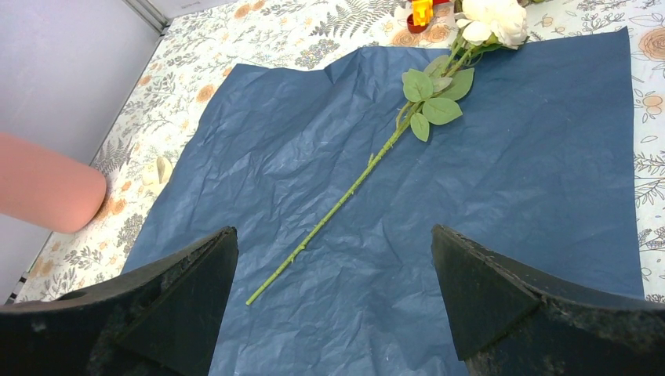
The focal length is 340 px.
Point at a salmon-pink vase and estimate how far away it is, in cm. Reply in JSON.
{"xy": [52, 187], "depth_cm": 52.1}
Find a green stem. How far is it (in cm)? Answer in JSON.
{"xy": [402, 125], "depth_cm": 36.5}
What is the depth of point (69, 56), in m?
0.67
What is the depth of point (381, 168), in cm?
37.4
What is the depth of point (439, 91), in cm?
36.0
